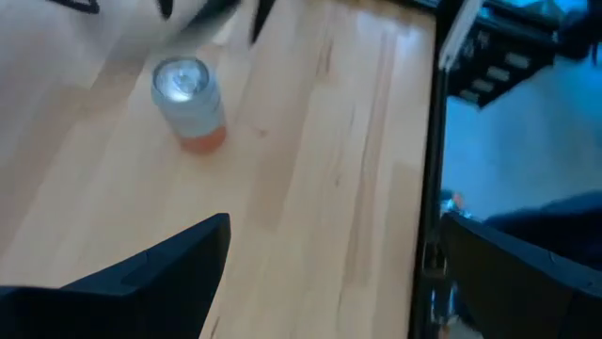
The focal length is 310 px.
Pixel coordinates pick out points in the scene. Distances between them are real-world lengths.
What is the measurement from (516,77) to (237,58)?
1.830ft

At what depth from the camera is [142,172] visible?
37.6 cm

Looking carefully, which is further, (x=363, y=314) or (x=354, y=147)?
(x=354, y=147)

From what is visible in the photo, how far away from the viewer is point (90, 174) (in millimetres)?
365

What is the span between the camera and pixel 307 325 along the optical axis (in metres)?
0.362

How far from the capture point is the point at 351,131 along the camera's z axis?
44.5 centimetres

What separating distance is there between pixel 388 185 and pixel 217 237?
0.368 m

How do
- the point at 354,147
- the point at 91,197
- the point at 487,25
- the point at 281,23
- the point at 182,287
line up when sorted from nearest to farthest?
the point at 182,287
the point at 91,197
the point at 354,147
the point at 281,23
the point at 487,25

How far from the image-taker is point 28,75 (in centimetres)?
38.4

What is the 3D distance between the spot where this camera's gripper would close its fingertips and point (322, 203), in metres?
0.298

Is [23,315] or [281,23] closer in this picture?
[23,315]

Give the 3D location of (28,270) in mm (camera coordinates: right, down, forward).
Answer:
(-297, 106, 326)

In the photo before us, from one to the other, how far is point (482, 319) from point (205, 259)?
0.260ft

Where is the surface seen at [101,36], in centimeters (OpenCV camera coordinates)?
(-28.0, -18.9, 41.7)

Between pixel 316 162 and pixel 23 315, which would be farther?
pixel 316 162

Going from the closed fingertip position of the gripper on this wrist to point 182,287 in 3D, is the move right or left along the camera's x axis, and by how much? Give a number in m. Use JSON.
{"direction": "left", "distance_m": 0.040}

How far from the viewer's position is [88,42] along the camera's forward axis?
1.349 ft

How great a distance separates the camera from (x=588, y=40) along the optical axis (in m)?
0.529

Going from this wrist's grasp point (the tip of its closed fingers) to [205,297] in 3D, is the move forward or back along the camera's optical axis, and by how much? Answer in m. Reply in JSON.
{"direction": "back", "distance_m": 0.022}

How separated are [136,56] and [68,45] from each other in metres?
0.087

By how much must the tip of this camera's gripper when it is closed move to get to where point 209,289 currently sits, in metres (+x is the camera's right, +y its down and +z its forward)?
(-0.038, 0.016, -0.019)

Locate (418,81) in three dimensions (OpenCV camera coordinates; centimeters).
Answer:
(18.7, -14.9, 49.5)

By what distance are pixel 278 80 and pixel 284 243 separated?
23.3 centimetres

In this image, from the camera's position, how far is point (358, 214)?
0.412 meters

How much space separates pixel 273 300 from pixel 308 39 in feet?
1.257

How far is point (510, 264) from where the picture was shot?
73mm

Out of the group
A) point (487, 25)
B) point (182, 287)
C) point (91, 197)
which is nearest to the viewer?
point (182, 287)
